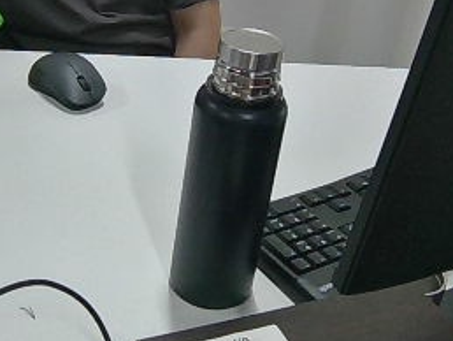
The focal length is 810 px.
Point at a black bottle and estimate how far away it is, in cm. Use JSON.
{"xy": [237, 106], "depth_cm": 58.3}
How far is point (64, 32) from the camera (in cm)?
125.1
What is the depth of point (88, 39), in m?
1.266
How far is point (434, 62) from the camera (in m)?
0.402
